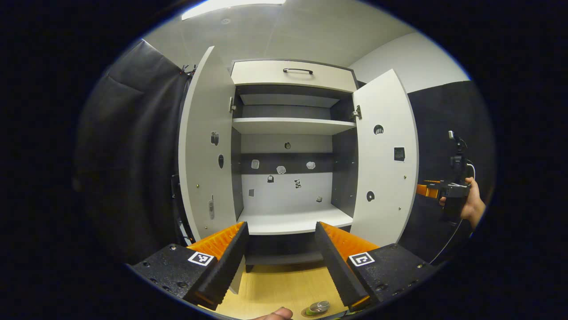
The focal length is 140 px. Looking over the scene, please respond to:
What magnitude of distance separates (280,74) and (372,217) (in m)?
0.638

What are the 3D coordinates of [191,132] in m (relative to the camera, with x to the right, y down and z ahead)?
(-0.146, -0.052, 0.187)

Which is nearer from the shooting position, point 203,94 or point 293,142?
point 203,94

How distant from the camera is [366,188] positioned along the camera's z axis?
41.6 cm

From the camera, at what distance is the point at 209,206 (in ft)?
0.801

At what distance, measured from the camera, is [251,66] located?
41.3 centimetres

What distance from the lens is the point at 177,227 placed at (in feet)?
1.954

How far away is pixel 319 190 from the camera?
735 millimetres

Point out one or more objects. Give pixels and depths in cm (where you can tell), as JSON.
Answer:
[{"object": "cabinet", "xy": [290, 220], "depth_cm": 56.2}, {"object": "wooden desk", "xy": [275, 286]}, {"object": "coaster", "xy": [309, 312]}]

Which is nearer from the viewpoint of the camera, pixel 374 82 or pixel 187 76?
pixel 374 82

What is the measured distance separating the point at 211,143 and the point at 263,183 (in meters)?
0.451

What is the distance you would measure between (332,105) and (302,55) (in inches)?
64.03

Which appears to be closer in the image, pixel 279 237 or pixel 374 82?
pixel 374 82

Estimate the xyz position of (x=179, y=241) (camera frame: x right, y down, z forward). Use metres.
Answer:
(-0.645, 0.563, 0.566)

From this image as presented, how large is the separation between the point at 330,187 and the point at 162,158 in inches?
36.89

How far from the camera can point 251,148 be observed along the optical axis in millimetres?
684

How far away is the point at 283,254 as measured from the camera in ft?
1.694

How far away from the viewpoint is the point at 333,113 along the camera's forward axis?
0.677m
